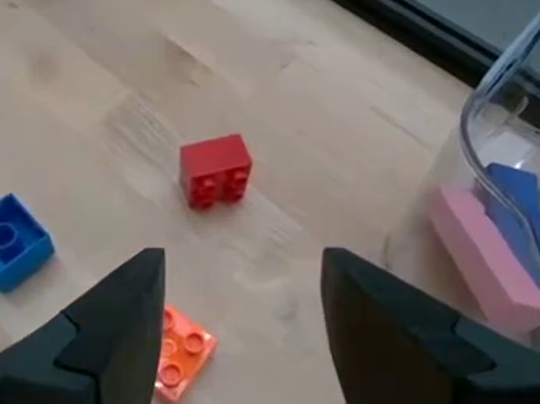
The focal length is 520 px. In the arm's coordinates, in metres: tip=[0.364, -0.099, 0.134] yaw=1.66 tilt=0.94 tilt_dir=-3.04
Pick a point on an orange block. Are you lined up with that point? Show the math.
Orange block: at (179, 353)
Where the gripper would land if it went straight down: (223, 395)
Error right in the picture ≈ -0.019 m
Error up in the picture ≈ 0.013 m
Picture right, in the arm's axes = (cos(yaw), sin(yaw)) = (cos(1.66), sin(1.66)) = (-0.089, 0.996)
Picture up, in the arm's axes = (-sin(yaw), cos(yaw)) = (-0.996, -0.089)
Move = error right × picture right + error up × picture up = -0.019 × (-0.089, 0.996) + 0.013 × (-0.996, -0.089) = (-0.011, -0.020) m
New position = tip + move = (0.364, -0.099) + (-0.011, -0.020) = (0.353, -0.119) m
Length of the move = √((-0.011)² + (-0.020)²) = 0.023 m
Lined up (within 0.02 m)? 0.023 ≥ 0.02, so no
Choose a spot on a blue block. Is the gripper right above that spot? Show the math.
Blue block: at (5, 239)
Where the gripper would land if it went straight down: (223, 395)
Error right in the picture ≈ -0.103 m
Error up in the picture ≈ 0.065 m
Picture right, in the arm's axes = (cos(yaw), sin(yaw)) = (cos(1.66), sin(1.66)) = (-0.089, 0.996)
Picture up, in the arm's axes = (-sin(yaw), cos(yaw)) = (-0.996, -0.089)
Move = error right × picture right + error up × picture up = -0.103 × (-0.089, 0.996) + 0.065 × (-0.996, -0.089) = (-0.056, -0.108) m
New position = tip + move = (0.364, -0.099) + (-0.056, -0.108) = (0.308, -0.207) m
Length of the move = √((-0.056)² + (-0.108)²) = 0.122 m
Lined up (within 0.02 m)? 0.122 ≥ 0.02, so no
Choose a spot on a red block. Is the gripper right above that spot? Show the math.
Red block: at (215, 171)
Where the gripper would land if it went straight down: (223, 395)
Error right in the picture ≈ -0.002 m
Error up in the picture ≈ 0.097 m
Picture right, in the arm's axes = (cos(yaw), sin(yaw)) = (cos(1.66), sin(1.66)) = (-0.089, 0.996)
Picture up, in the arm's axes = (-sin(yaw), cos(yaw)) = (-0.996, -0.089)
Move = error right × picture right + error up × picture up = -0.002 × (-0.089, 0.996) + 0.097 × (-0.996, -0.089) = (-0.096, -0.011) m
New position = tip + move = (0.364, -0.099) + (-0.096, -0.011) = (0.268, -0.110) m
Length of the move = √((-0.096)² + (-0.011)²) = 0.097 m
Lined up (within 0.02 m)? 0.097 ≥ 0.02, so no
